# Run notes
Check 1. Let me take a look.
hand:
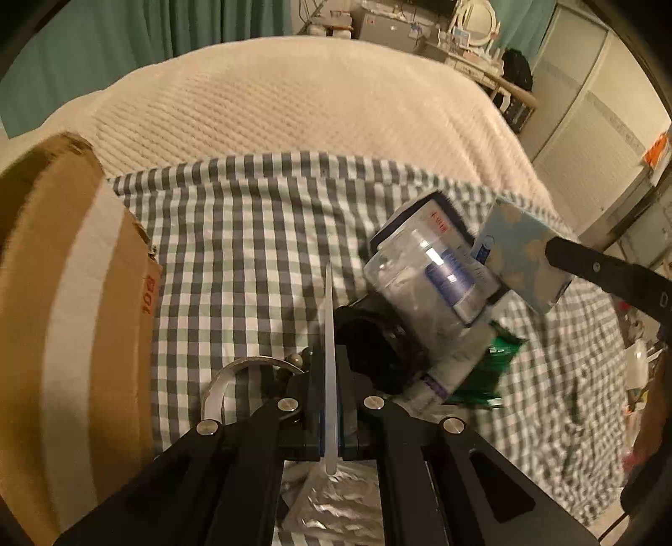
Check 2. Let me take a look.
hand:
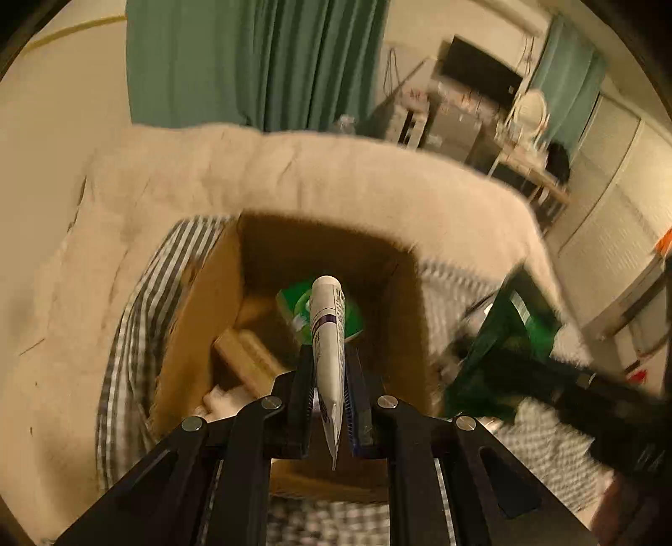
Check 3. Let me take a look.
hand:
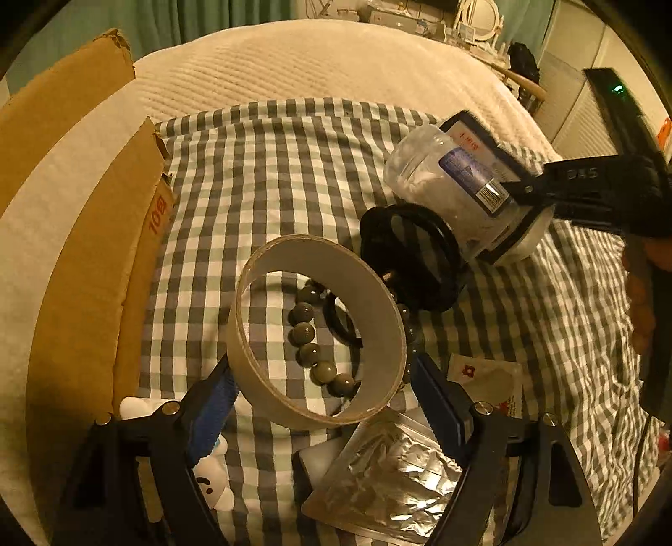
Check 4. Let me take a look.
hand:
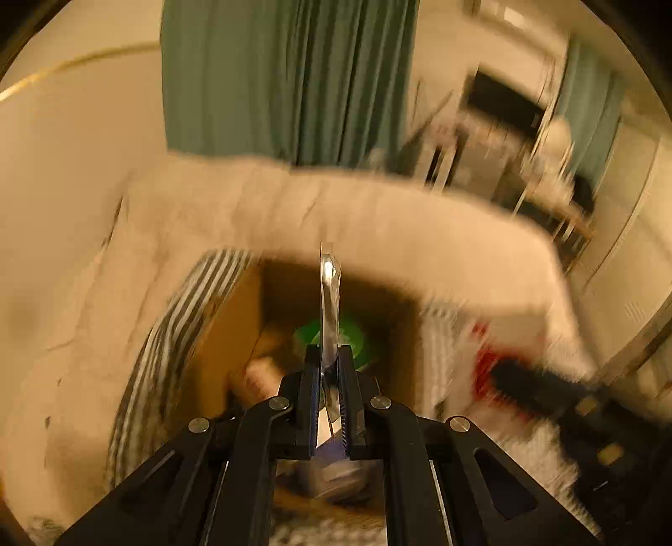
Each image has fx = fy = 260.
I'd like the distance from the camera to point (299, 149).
The range from the camera to point (299, 149) is 219.7cm.
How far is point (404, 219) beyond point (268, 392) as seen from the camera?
The additional distance from the camera to point (404, 219), beyond point (268, 392), is 25.5cm.
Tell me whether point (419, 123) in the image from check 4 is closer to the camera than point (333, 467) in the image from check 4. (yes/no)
No
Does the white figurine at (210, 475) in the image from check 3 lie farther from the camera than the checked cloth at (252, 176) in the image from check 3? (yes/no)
No
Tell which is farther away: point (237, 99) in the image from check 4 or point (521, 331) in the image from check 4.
Measured from the camera, the farther of point (237, 99) in the image from check 4 and point (521, 331) in the image from check 4 is point (237, 99) in the image from check 4.
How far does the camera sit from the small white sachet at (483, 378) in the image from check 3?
The distance from the camera to the small white sachet at (483, 378) in the image from check 3 is 12.9cm.
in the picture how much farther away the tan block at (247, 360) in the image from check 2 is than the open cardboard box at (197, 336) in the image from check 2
The distance from the camera to the tan block at (247, 360) in the image from check 2 minus the distance to the open cardboard box at (197, 336) in the image from check 2 comes out to 3.9cm.
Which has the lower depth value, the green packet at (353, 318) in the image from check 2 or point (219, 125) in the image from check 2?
Of the green packet at (353, 318) in the image from check 2 and point (219, 125) in the image from check 2, the lower depth value goes to the green packet at (353, 318) in the image from check 2.
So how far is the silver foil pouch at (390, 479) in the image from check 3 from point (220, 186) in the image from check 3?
Going straight from the silver foil pouch at (390, 479) in the image from check 3 to point (220, 186) in the image from check 3 covers 21.7cm.
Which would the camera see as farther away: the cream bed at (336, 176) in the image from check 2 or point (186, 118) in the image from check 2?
When the cream bed at (336, 176) in the image from check 2 and point (186, 118) in the image from check 2 are compared by camera distance, the farther is point (186, 118) in the image from check 2.
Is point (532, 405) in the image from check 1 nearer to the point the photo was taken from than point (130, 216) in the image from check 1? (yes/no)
No
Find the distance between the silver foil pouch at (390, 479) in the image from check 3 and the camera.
The silver foil pouch at (390, 479) in the image from check 3 is at a depth of 9.2cm.
